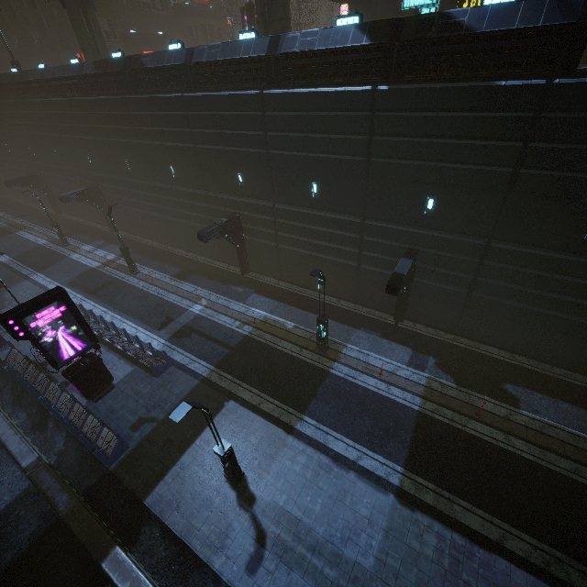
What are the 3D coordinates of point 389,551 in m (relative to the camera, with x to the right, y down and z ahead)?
(3.14, 8.45, 9.61)

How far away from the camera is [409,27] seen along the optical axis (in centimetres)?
1149

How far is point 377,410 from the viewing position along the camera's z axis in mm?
13539

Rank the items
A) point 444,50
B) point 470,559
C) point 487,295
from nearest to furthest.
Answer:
1. point 470,559
2. point 444,50
3. point 487,295

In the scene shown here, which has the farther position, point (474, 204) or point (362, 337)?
point (362, 337)

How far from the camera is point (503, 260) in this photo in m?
13.4

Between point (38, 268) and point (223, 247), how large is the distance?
56.2 feet

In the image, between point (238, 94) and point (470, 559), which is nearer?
point (470, 559)

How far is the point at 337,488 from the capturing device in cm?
1113

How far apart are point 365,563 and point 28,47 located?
6386cm

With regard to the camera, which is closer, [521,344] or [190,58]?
[521,344]

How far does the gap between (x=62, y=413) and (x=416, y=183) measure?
2003cm

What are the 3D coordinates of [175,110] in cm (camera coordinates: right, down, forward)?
(-760, -1181, 1894)

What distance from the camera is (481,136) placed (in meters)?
11.4

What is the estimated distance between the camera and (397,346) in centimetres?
1652

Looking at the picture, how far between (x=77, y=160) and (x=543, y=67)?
117 feet

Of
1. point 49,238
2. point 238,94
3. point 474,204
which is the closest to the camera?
point 474,204

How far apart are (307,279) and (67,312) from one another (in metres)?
13.7

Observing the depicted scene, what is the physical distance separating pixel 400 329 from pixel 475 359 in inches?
159

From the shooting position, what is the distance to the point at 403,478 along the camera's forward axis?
11.3 meters

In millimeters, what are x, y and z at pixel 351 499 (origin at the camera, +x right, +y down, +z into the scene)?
(2149, 7597, 10828)

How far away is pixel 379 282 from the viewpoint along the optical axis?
1784 centimetres

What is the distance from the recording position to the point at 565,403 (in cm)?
1328
